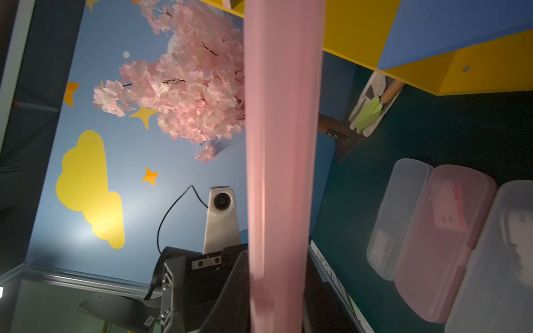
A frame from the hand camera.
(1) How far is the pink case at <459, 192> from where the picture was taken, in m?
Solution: Its depth is about 0.268 m.
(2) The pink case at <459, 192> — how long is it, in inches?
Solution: Maybe 8.5 in.
